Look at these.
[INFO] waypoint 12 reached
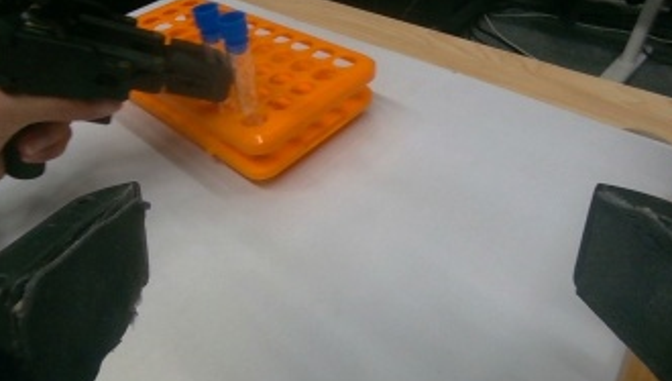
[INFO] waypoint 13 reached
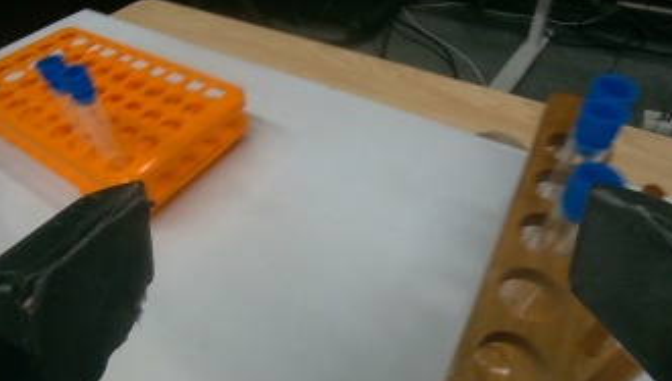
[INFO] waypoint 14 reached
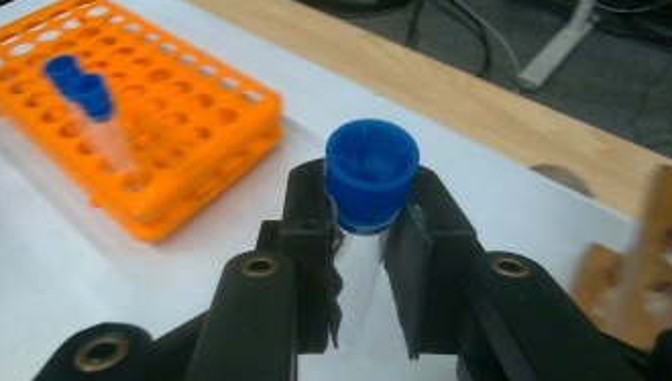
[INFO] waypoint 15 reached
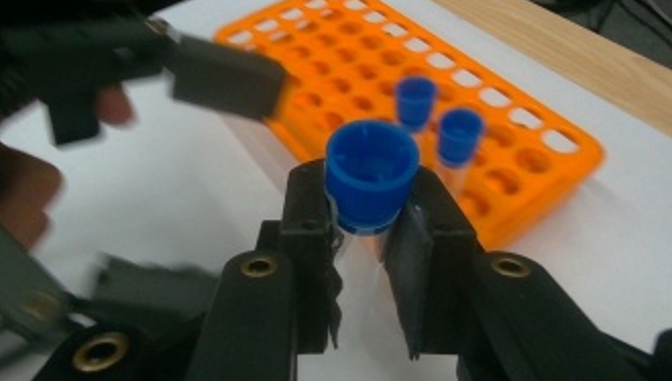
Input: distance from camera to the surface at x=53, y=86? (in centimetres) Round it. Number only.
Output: 13
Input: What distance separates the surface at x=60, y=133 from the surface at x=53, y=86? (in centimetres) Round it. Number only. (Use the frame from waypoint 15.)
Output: 2
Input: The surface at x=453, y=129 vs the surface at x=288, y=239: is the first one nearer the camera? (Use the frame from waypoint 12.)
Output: nope
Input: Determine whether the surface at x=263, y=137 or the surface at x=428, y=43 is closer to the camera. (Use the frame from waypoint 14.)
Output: surface at x=263, y=137
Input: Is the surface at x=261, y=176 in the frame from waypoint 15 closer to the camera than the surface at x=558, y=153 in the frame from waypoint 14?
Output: yep
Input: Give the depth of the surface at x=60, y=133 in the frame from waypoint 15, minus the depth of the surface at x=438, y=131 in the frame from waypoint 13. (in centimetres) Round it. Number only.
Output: -22
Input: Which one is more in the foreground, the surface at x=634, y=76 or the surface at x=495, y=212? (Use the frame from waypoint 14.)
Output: surface at x=495, y=212
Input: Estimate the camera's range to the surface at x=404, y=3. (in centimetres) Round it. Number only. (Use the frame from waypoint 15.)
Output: 41
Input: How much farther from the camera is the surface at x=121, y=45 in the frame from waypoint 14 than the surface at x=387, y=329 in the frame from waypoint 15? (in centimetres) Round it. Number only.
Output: 9
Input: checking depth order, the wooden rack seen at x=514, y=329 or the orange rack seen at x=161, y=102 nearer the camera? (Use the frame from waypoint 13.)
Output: wooden rack
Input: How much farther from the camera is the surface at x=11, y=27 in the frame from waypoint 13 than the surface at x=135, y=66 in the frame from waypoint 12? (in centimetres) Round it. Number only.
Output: 75
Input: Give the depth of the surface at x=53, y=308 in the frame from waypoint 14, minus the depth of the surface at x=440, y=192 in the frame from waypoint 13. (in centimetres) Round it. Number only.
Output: -7
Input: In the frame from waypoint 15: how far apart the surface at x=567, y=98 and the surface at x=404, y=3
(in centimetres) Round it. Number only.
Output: 17
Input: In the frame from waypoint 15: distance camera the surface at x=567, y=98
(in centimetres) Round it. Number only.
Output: 33
